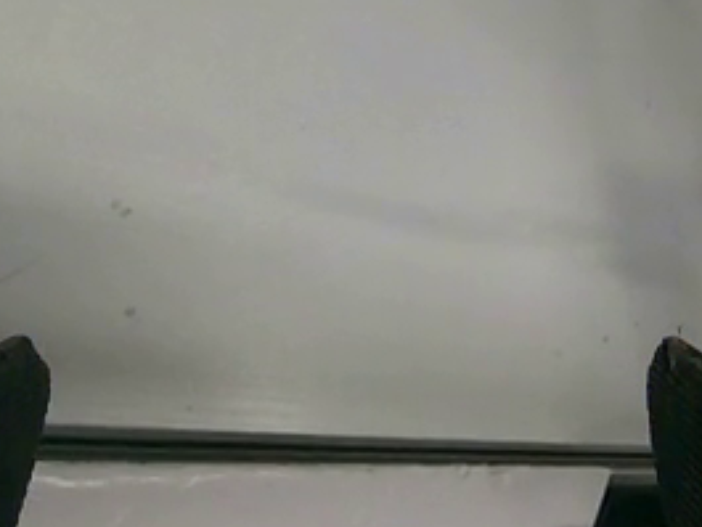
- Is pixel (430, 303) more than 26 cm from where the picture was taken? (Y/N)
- Y
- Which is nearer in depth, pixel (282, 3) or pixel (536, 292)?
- pixel (282, 3)
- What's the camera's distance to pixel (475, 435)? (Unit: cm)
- 53.4 cm
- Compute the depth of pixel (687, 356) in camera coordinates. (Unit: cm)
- 13.2 cm
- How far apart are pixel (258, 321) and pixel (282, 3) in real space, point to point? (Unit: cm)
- 12.8 cm
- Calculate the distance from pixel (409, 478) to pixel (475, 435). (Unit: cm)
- 4.9 cm
